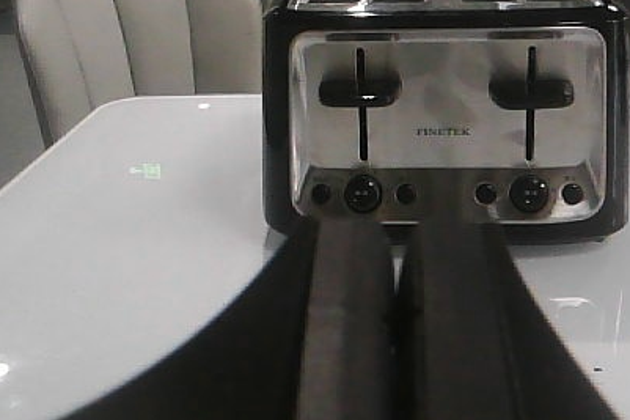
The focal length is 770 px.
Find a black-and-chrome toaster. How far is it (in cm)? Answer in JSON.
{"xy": [459, 93], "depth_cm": 52.2}
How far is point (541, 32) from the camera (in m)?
0.510
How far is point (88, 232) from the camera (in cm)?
59.8
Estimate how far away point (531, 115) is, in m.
0.522
